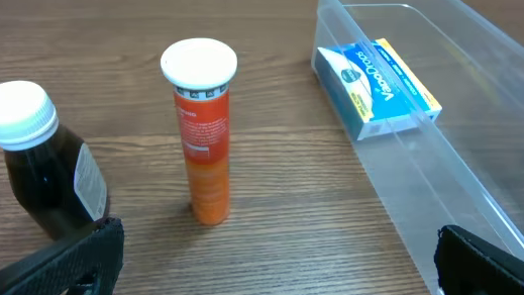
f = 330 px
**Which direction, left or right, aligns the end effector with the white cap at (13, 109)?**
Left

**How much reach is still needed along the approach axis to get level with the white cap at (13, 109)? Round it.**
~6 centimetres

